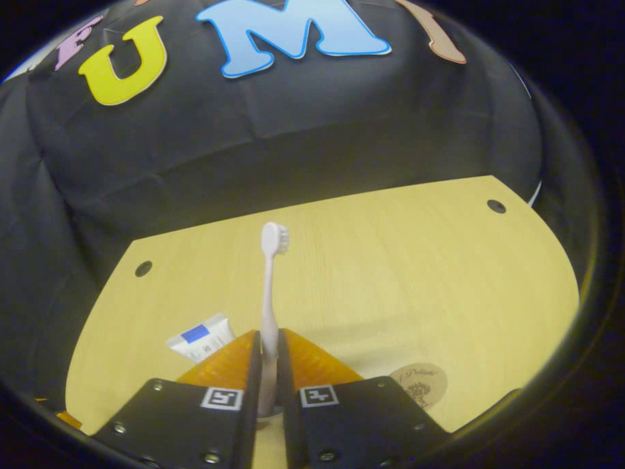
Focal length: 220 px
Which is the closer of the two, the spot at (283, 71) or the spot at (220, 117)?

The spot at (283, 71) is closer to the camera.

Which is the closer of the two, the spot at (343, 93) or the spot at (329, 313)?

The spot at (329, 313) is closer to the camera.

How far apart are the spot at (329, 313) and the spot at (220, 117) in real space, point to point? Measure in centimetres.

47.1 centimetres

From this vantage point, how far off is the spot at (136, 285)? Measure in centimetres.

The depth is 37.6 centimetres.

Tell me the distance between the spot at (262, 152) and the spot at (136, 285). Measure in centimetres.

About 45.2 centimetres apart.

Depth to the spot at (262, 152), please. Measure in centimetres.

The camera is 44.1 centimetres from the spot at (262, 152).

